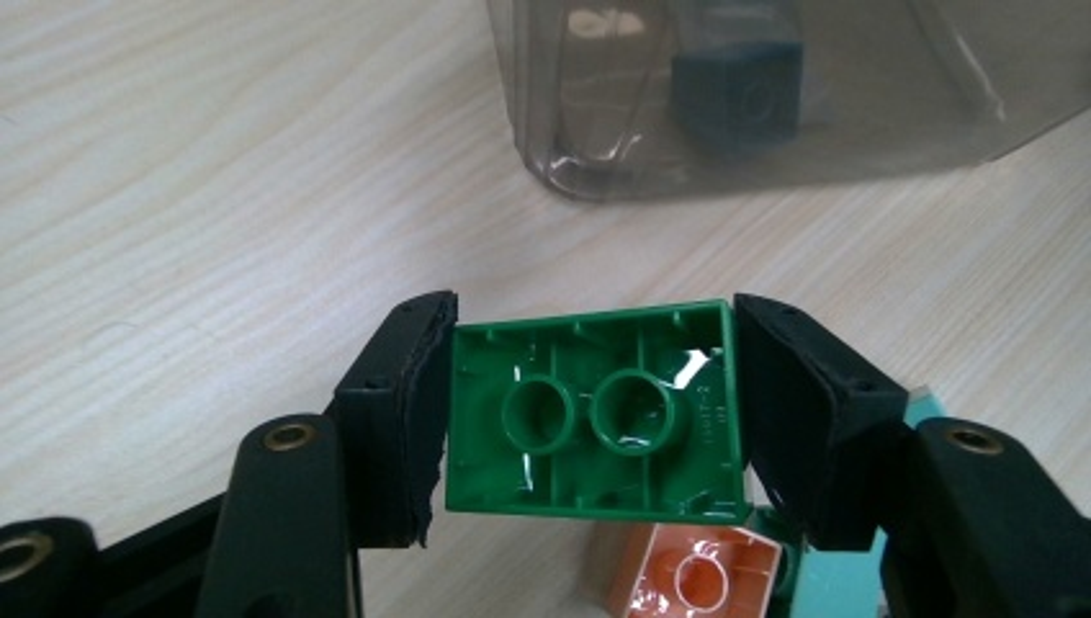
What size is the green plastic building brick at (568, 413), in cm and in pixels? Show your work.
Actual span: about 4.5 cm
Opposite edges: (451, 413), (737, 413)
Apparent span = 737 - 451 = 286 px
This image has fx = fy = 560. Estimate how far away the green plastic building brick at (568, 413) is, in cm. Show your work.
Depth = focal length * actual span / apparent span = 560 * 4.5 / 286 = 8.8 cm
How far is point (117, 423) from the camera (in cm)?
15.4
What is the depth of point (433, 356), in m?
0.085
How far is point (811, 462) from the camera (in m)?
0.075
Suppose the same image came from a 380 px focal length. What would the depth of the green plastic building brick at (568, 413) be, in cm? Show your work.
Depth = focal length * actual span / apparent span = 380 * 4.5 / 286 = 6.0 cm
